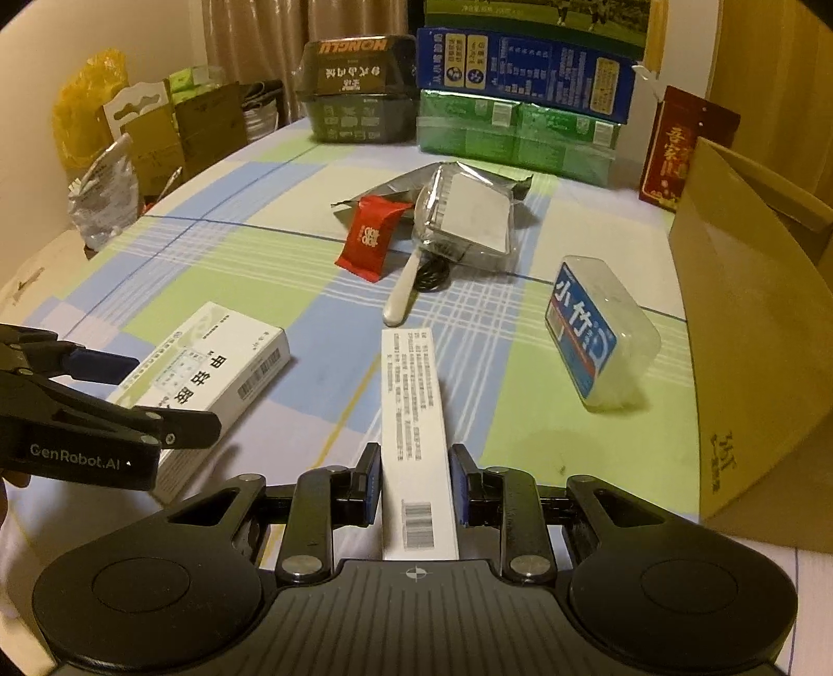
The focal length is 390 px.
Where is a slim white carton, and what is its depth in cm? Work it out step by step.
Pixel: (417, 427)
Endpoints: (380, 444), (446, 443)
Span in pixels = sqrt((446 - 380)**2 + (444 - 443)**2) = 66 px
Real span ~ 2.2 cm
Depth = focal length * real span / span in pixels = 390 * 2.2 / 66 = 13.0 cm
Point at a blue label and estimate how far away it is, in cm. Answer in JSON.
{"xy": [594, 333], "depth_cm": 19.3}
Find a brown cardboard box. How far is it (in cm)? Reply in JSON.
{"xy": [750, 364], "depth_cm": 14.5}
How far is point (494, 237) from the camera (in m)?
0.28
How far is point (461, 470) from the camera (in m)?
0.11
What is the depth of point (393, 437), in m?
0.13
